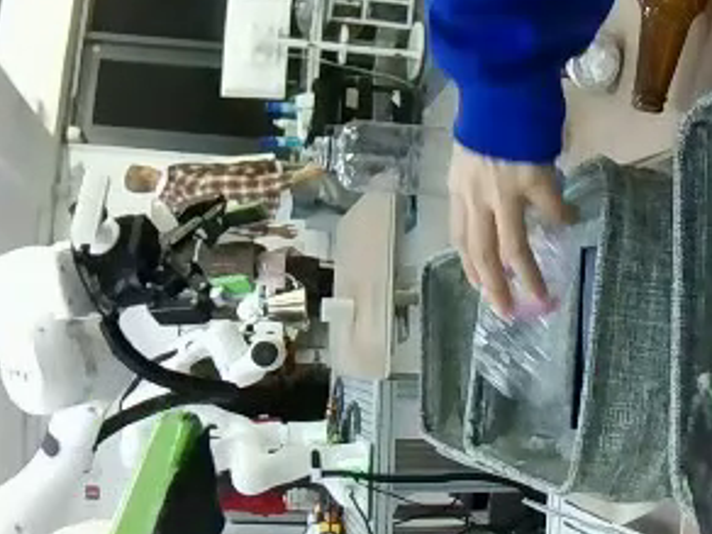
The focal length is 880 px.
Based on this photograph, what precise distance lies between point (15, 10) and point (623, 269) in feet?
17.370

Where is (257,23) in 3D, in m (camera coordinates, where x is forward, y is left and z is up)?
(4.713, 0.555, 1.328)

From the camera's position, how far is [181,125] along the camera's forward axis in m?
5.343

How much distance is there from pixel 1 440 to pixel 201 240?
173.88 inches

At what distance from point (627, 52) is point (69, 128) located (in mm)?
5073

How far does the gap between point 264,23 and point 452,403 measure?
13.081 ft

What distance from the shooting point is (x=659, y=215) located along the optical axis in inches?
20.71

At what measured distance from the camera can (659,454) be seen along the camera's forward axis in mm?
514

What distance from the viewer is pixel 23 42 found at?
5.063 m

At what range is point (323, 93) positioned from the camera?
15.748ft

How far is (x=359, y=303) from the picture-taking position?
9.233 ft

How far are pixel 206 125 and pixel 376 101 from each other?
1.147m

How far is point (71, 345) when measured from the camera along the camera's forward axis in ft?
2.794

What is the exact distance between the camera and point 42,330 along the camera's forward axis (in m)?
0.831

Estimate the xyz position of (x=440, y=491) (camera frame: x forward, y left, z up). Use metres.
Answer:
(2.520, -0.237, -0.656)

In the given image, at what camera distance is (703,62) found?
0.589 m

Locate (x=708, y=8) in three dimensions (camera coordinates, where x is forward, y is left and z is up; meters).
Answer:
(0.580, -0.252, 0.183)
